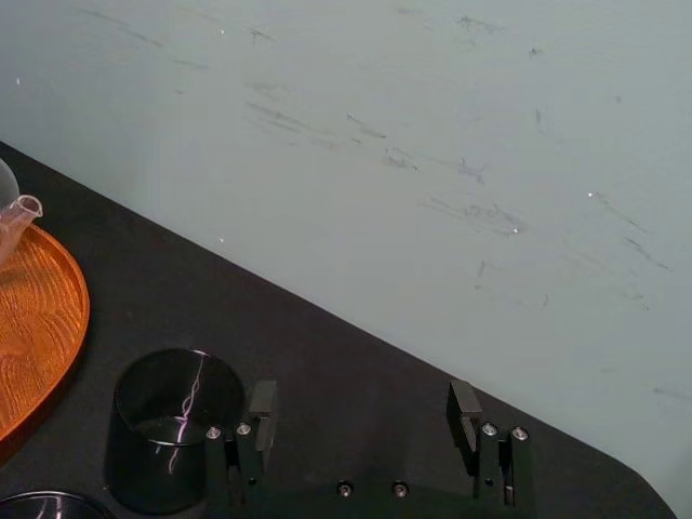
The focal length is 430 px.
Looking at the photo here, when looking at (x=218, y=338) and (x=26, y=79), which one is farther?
(x=26, y=79)

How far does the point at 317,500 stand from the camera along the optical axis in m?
0.12

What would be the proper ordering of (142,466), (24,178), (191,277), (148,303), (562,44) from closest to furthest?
(142,466) < (562,44) < (148,303) < (191,277) < (24,178)

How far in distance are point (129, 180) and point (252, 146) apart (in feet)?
0.54

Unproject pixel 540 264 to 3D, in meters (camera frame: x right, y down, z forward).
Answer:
(0.170, -0.002, 0.377)

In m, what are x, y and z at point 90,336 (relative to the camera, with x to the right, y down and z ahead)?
(-0.187, 0.051, 0.307)

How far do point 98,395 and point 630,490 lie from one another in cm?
44.5

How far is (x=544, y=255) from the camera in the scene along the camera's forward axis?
1.223ft

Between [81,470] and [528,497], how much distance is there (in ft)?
0.74

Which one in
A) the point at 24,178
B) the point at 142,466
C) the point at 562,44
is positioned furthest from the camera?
the point at 24,178

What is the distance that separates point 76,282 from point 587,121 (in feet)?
1.38

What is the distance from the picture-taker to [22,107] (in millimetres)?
491

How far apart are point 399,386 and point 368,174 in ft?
0.64

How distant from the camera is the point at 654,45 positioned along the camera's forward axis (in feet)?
0.99

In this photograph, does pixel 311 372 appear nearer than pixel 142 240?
Yes

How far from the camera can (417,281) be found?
0.41 metres

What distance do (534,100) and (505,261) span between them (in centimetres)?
13.7

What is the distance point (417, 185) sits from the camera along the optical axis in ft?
1.26

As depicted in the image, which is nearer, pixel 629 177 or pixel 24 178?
pixel 629 177

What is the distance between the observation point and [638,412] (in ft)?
1.29

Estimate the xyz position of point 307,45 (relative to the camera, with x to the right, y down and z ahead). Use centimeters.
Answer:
(-3.6, -19.4, 37.3)

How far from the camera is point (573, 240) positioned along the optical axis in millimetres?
362

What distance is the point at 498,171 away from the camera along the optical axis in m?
0.36
